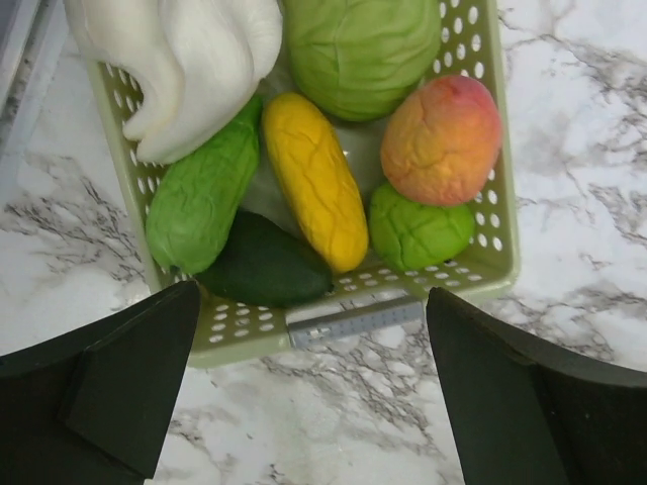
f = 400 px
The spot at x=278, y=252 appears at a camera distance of 9 in.
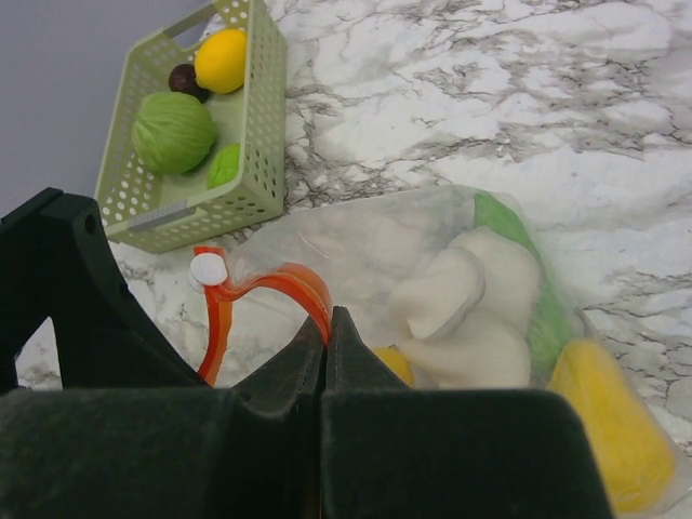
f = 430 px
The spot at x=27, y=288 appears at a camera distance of 6 in.
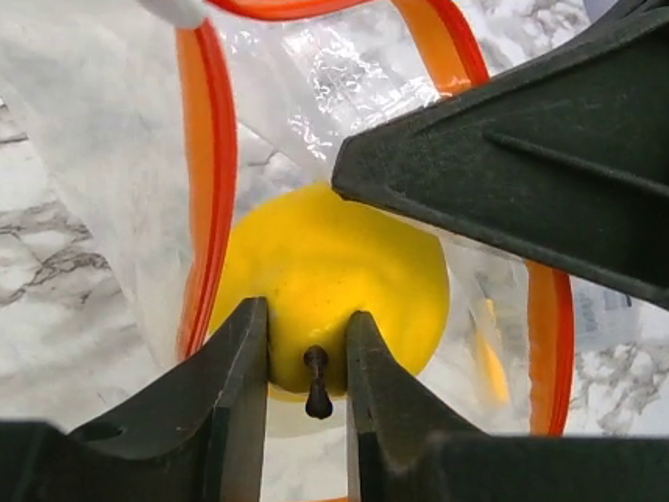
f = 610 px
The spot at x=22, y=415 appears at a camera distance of 11 in.
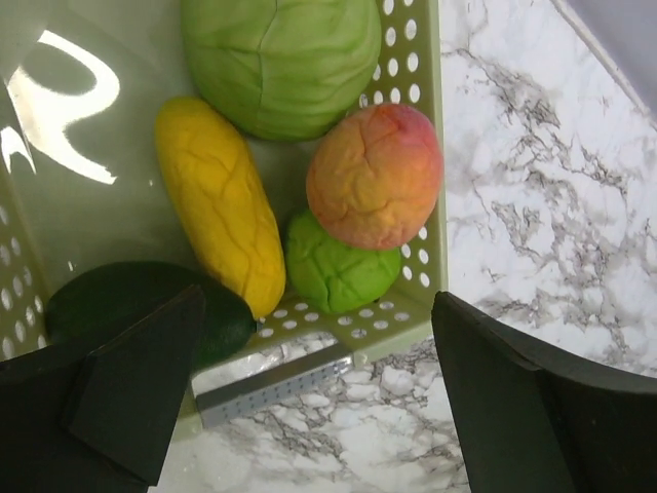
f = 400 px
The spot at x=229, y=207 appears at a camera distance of 8 in.
